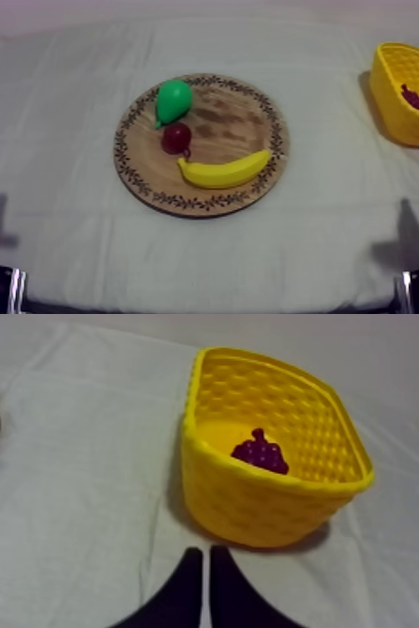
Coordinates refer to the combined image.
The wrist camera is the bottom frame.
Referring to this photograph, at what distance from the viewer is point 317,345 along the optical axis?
2.025 ft

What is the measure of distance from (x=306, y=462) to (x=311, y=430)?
0.044 m

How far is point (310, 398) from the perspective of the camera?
429 mm

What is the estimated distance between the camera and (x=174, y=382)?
511mm

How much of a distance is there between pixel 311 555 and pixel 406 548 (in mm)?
154

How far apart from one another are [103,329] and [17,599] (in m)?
0.511

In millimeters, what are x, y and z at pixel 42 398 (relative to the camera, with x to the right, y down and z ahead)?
(-218, -96, 413)

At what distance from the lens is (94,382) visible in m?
0.463

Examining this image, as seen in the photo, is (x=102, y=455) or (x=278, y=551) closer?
(x=278, y=551)

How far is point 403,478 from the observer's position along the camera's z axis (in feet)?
1.647

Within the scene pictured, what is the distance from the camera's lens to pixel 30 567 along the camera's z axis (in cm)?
25.7

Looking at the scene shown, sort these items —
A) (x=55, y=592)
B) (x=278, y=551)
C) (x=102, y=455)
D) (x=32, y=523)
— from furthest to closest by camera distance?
(x=102, y=455) > (x=278, y=551) > (x=32, y=523) > (x=55, y=592)

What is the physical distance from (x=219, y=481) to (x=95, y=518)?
12.6cm

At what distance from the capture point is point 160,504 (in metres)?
0.344

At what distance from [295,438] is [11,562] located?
362mm

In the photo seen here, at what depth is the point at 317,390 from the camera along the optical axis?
42.0 centimetres

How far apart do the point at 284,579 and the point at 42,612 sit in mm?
218

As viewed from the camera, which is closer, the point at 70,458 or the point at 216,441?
the point at 70,458

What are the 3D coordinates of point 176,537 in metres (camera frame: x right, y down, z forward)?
(-0.031, 0.062, 0.321)

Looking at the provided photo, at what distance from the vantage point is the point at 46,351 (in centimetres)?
49.5

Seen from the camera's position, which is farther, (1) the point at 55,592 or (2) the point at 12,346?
(2) the point at 12,346

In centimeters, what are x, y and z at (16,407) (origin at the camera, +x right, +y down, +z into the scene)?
(-24.3, -8.0, 38.8)

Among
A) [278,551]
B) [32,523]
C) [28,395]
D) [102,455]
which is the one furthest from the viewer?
[28,395]
